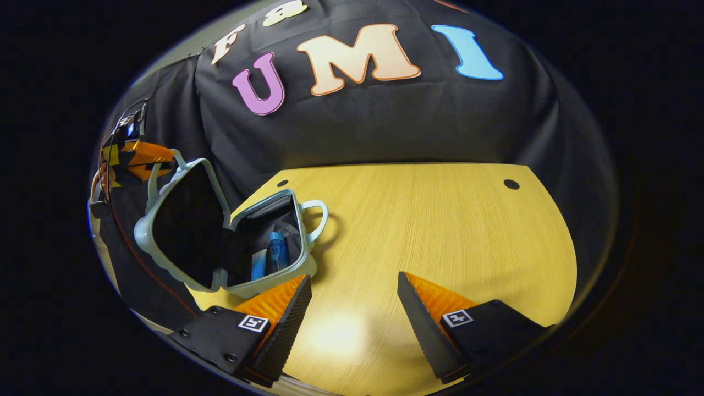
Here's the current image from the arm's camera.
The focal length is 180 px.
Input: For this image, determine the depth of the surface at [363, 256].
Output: approximately 355 mm
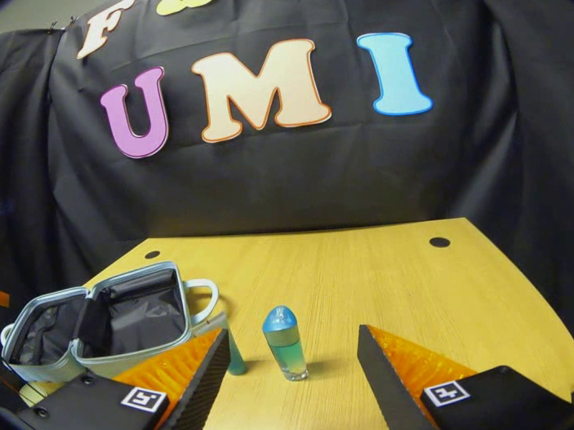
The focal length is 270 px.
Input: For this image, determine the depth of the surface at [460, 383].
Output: approximately 63 mm
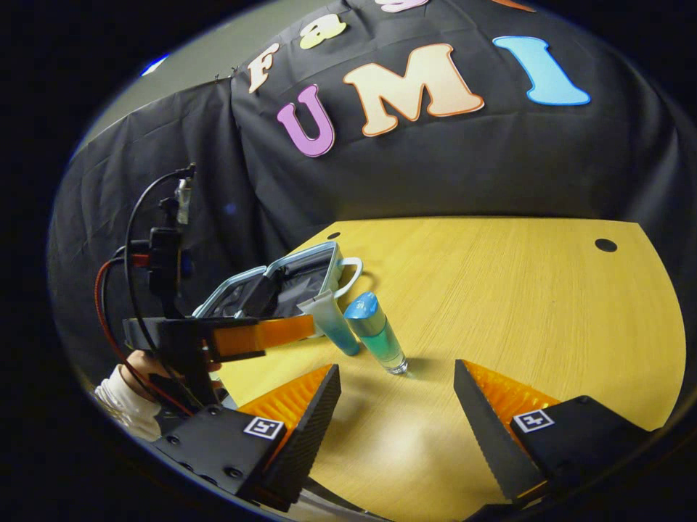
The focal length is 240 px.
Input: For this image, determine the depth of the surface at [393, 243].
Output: approximately 662 mm
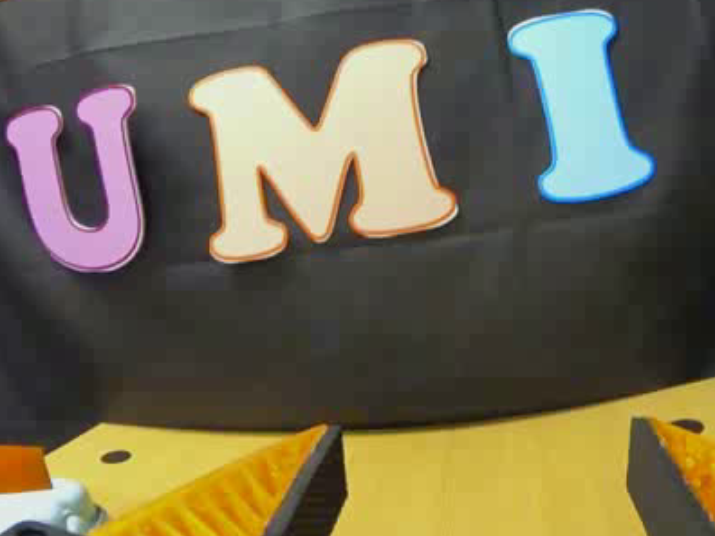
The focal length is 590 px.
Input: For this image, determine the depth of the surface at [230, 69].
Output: approximately 652 mm
